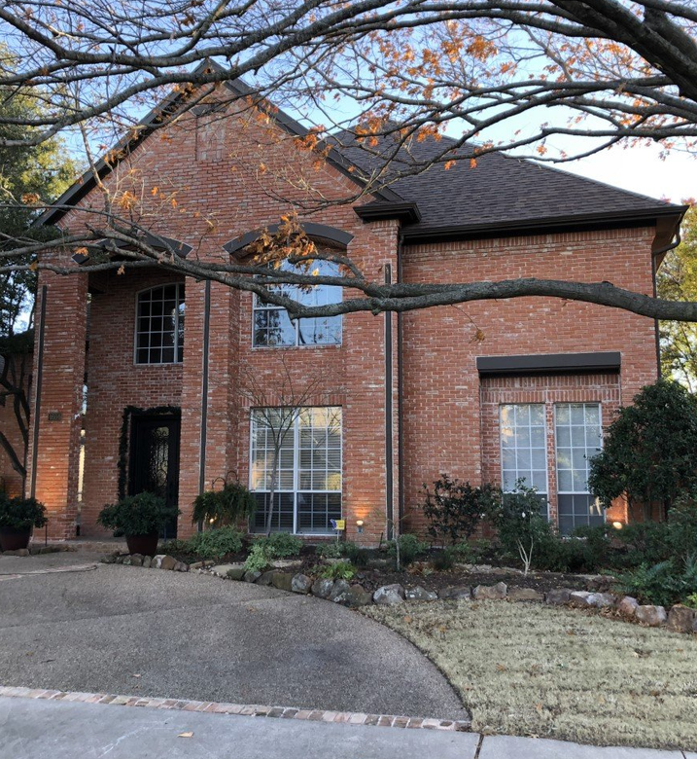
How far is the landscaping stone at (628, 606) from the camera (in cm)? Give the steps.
Opposite edges: (632, 597), (625, 618)
Physical span ≈ 23.7 cm
Span in the image = √((632 - 625)² + (618 - 597)²) = 22 px
Focal length ≈ 680 px
Distance = focal length · physical span / span in the image = 680 · 23.7 / 22 = 732.5 cm
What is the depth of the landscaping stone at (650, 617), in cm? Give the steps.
Opposite edges: (634, 616), (666, 616)
Physical span ≈ 32.8 cm
Span in the image = 666 - 634 = 32 px
Distance = focal length · physical span / span in the image = 680 · 32.8 / 32 = 697.0 cm
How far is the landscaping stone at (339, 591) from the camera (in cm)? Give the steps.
Opposite edges: (344, 580), (336, 603)
Physical span ≈ 29.3 cm
Span in the image = √((344 - 336)² + (603 - 580)²) = 24 px
Distance = focal length · physical span / span in the image = 680 · 29.3 / 24 = 830.2 cm
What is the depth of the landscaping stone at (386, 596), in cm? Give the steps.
Opposite edges: (372, 599), (404, 592)
Physical span ≈ 38.7 cm
Span in the image = √((404 - 372)² + (599 - 592)²) = 33 px
Distance = focal length · physical span / span in the image = 680 · 38.7 / 33 = 797.5 cm
